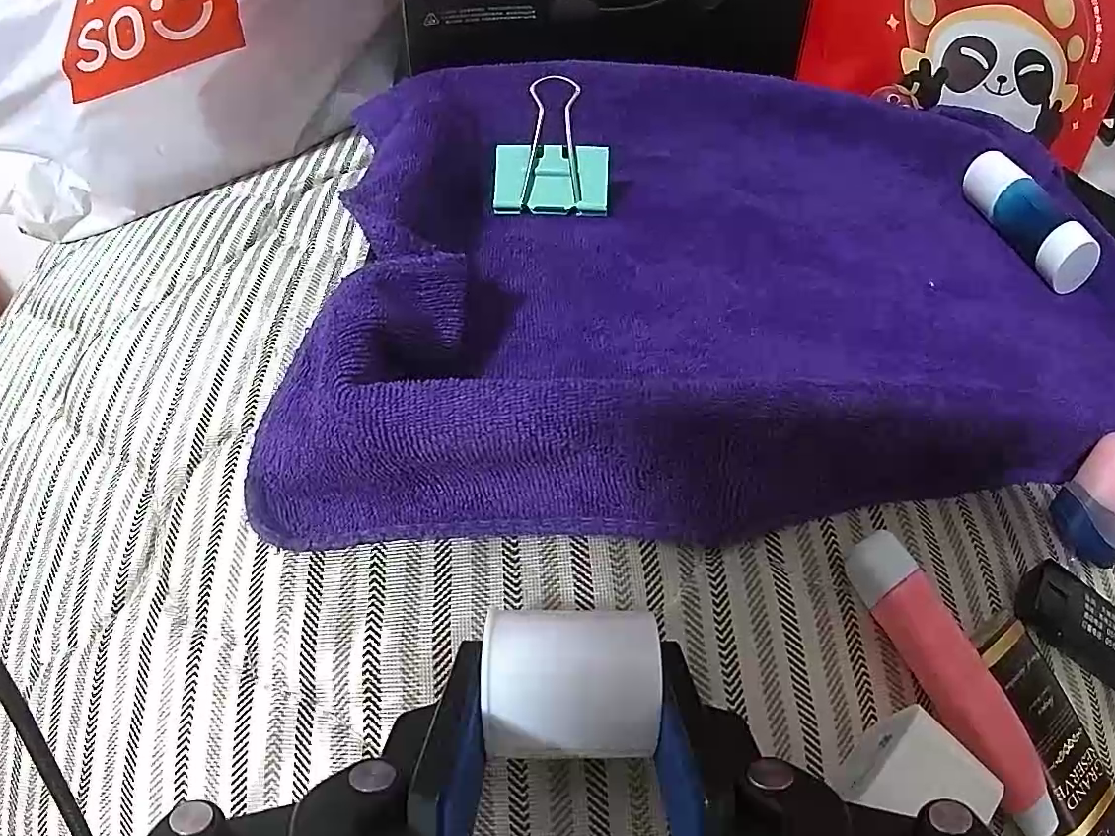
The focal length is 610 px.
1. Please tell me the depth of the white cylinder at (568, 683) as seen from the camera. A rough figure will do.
I'd estimate 99 millimeters.
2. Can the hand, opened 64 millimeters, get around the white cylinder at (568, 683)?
yes
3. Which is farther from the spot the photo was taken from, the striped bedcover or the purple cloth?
The purple cloth.
